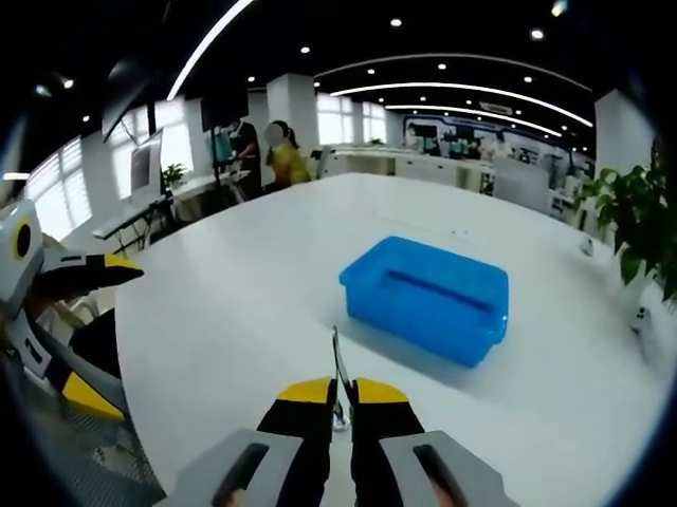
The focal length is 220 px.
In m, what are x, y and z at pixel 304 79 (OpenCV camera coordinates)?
(-0.681, -3.482, 2.944)

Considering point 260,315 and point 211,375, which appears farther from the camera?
point 260,315

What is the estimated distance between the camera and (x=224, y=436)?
0.126 meters

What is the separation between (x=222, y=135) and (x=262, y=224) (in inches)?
55.36

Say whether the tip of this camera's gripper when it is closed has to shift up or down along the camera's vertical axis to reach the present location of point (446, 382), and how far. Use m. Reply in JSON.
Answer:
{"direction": "down", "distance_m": 0.040}

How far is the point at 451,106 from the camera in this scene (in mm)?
3908

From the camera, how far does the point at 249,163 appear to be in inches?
84.86

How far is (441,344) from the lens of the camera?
184 mm

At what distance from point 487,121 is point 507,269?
19.051ft

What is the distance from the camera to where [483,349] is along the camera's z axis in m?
0.156

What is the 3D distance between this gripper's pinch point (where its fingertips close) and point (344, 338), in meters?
0.097

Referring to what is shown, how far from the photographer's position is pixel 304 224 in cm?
49.5

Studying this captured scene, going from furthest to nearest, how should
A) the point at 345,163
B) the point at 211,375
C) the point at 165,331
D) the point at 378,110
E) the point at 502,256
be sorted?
1. the point at 378,110
2. the point at 345,163
3. the point at 502,256
4. the point at 165,331
5. the point at 211,375

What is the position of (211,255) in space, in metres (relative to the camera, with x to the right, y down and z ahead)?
(-0.263, -0.030, 0.397)

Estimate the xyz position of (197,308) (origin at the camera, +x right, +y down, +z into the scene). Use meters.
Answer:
(-0.200, 0.055, 0.261)

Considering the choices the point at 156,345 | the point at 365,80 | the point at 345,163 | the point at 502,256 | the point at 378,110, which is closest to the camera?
the point at 156,345

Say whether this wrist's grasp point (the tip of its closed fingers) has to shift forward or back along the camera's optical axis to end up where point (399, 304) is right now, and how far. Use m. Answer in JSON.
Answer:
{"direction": "forward", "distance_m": 0.070}

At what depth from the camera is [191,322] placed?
0.783 ft

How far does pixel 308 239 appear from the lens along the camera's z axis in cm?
42.7

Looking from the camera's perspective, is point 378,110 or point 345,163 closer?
point 345,163

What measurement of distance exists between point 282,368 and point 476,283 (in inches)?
9.44

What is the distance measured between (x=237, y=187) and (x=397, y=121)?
5114 mm

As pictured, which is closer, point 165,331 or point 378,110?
point 165,331

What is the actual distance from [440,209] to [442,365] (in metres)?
0.499

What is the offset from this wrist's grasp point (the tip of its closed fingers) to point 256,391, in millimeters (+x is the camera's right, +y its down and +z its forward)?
(-80, 47, 43)

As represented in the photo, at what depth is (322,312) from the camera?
25.6 centimetres

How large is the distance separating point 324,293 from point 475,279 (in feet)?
0.635
